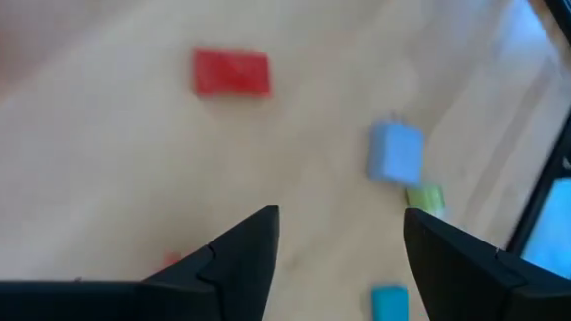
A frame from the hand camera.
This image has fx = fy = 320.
The range from the camera to the blue block @ (397, 139) is 31 cm.
From the image, the width of the small red block @ (231, 72) is estimated at 3 cm.
The longest measurement of the small red block @ (231, 72) is around 6 cm.
The camera sees the small red block @ (231, 72) at a depth of 26 cm.
